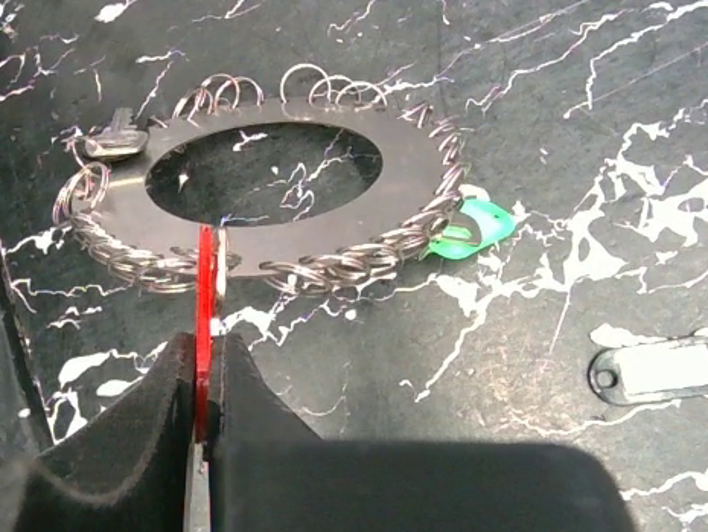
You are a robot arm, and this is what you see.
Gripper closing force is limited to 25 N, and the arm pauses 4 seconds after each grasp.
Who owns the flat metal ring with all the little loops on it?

Can't tell from the photo.

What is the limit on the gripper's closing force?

25 N

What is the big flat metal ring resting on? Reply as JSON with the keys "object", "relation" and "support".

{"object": "flat metal ring", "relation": "on", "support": "dark marble-patterned surface"}

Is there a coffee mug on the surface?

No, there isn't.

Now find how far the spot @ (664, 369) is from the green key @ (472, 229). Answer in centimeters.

8.6 centimetres.

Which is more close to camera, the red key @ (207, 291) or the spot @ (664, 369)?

The red key.

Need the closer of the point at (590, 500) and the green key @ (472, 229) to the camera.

The point at (590, 500).

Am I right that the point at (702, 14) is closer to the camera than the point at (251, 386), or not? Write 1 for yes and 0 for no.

0

